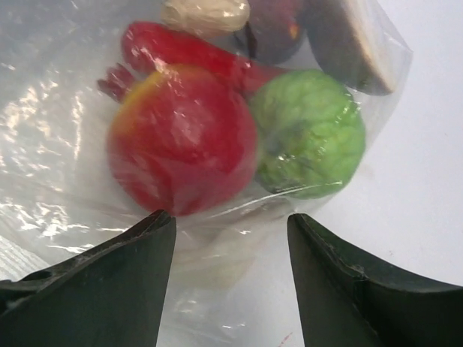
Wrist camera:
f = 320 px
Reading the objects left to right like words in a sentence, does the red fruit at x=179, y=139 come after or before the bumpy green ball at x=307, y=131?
Before
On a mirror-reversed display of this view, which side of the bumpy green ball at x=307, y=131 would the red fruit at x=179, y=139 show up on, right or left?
Right
